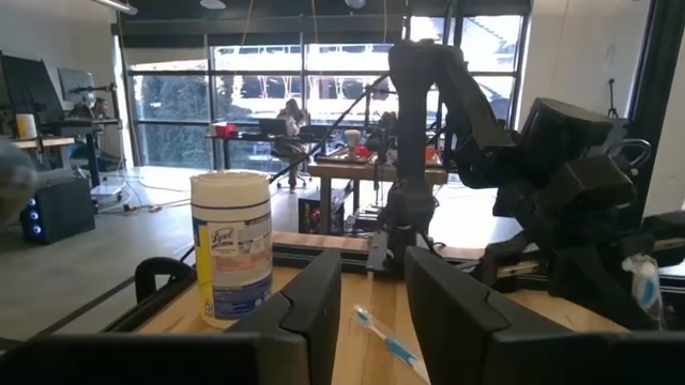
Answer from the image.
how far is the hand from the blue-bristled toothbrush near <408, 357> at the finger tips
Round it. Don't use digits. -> Thirty-eight centimetres.
